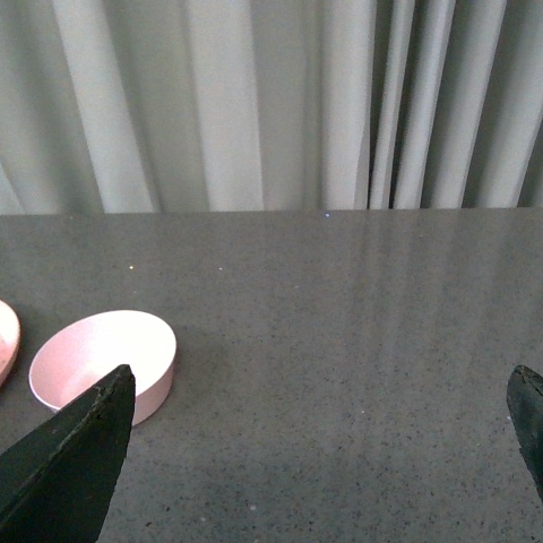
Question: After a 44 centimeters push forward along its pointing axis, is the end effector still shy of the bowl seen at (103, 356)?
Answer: No

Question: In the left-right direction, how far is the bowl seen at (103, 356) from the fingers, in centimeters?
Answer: Close to 18.6 centimeters left.

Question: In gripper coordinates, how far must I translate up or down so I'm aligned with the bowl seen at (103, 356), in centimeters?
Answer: Go 21.8 centimeters down.

